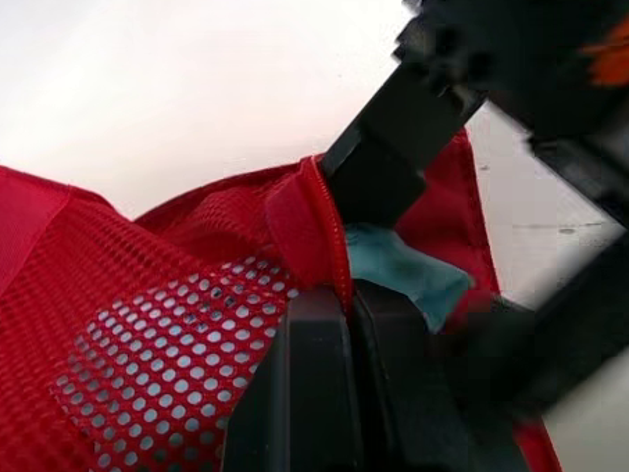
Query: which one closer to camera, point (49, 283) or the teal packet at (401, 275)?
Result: the teal packet at (401, 275)
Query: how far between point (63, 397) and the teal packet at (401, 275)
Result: approx. 3.3 inches
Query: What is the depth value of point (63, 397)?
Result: approx. 4.8 inches
